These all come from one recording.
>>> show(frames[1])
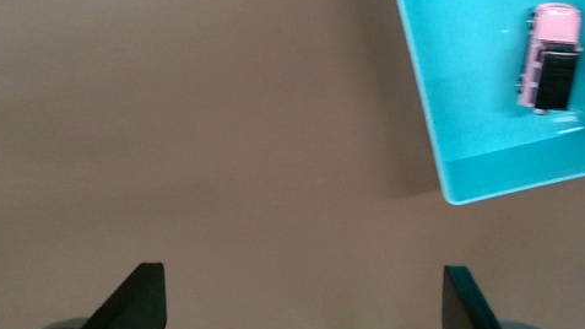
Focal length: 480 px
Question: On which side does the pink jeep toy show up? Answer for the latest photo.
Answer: right

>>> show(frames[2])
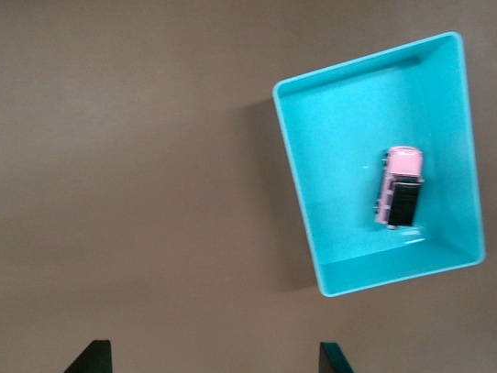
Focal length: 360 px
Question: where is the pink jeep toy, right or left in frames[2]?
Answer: right

